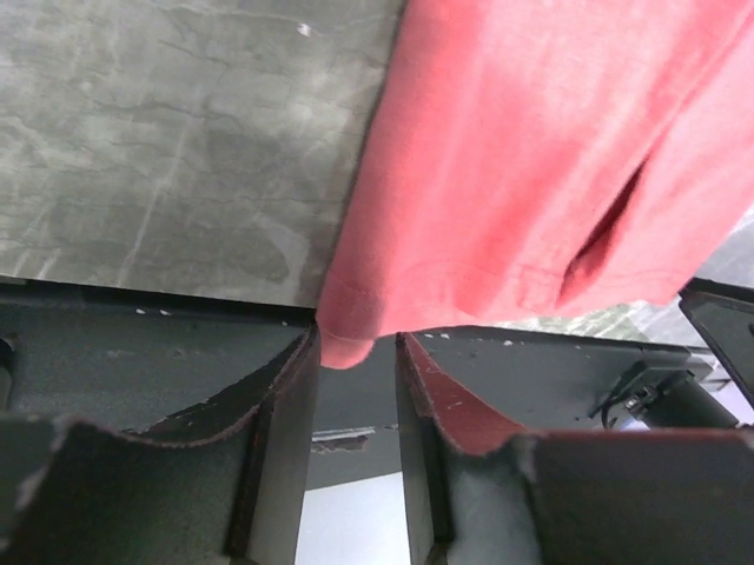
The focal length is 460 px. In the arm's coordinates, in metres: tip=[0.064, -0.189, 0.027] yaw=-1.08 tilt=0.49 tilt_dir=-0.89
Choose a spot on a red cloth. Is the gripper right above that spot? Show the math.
Red cloth: pixel (493, 211)
Going straight down, the gripper lands at: (344, 318)
Offset right in the image ≈ 0.064 m
Offset up in the image ≈ 0.019 m
Image right, in the arm's axes = (cos(yaw), sin(yaw)) = (cos(-1.08), sin(-1.08)) = (0.471, -0.882)
Image up, in the arm's axes = (-sin(yaw), cos(yaw)) = (0.882, 0.471)
Move = offset right × image right + offset up × image up = 0.064 × (0.471, -0.882) + 0.019 × (0.882, 0.471) = (0.047, -0.047) m
Goal = tip + move = (0.064, -0.189) + (0.047, -0.047) = (0.111, -0.236) m
Length of the move = √(0.047² + (-0.047)²) = 0.066 m
Lined up (within 0.02 m)? 0.066 ≥ 0.02, so no
